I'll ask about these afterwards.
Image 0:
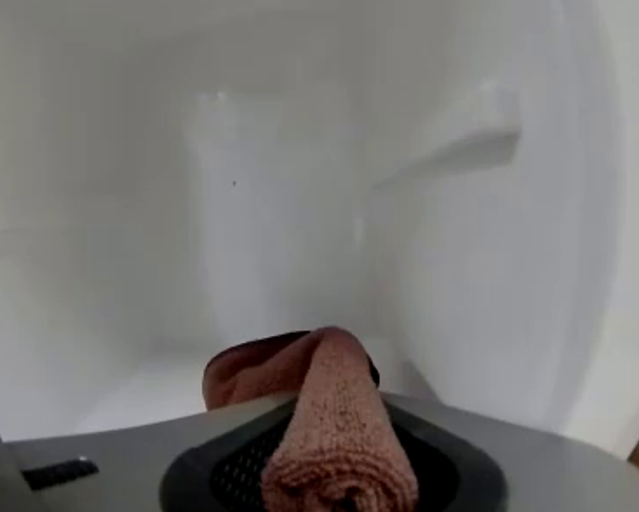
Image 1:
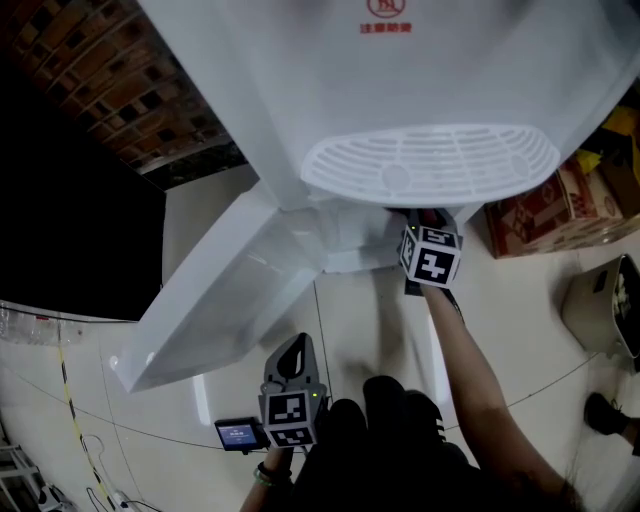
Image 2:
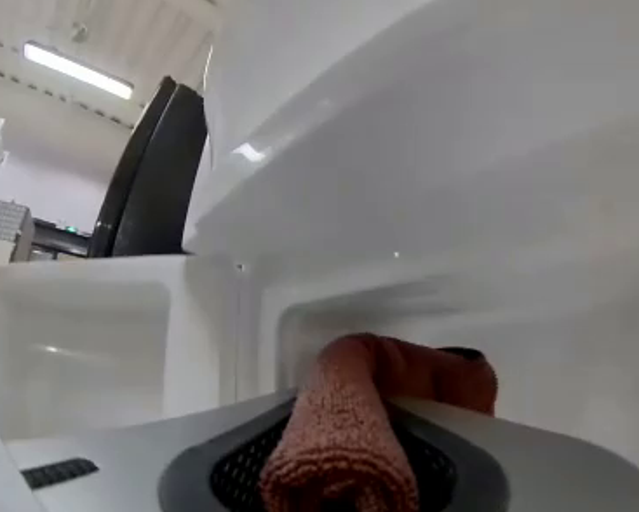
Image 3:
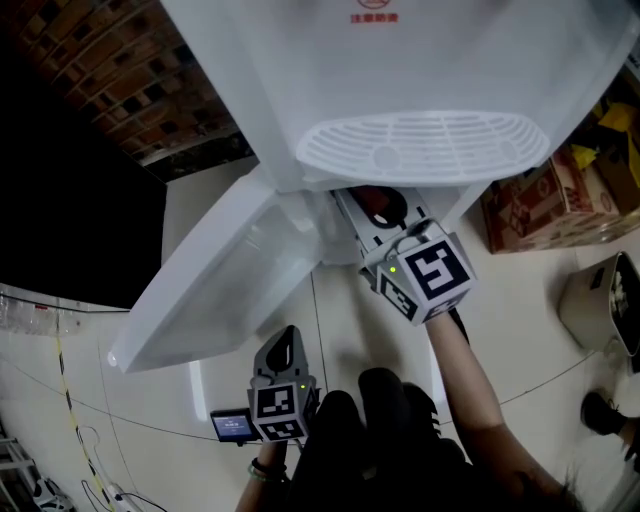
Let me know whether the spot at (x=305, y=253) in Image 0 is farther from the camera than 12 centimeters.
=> yes
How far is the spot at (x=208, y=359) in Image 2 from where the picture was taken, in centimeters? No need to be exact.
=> approximately 12 centimeters
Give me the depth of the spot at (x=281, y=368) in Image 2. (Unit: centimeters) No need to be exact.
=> approximately 12 centimeters
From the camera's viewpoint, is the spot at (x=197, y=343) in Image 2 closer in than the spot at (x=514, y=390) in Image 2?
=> yes
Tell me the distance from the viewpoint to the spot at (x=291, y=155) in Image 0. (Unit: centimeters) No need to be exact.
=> approximately 18 centimeters
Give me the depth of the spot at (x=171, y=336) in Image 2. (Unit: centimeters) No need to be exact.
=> approximately 12 centimeters
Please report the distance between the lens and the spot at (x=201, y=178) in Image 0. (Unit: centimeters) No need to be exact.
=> approximately 19 centimeters
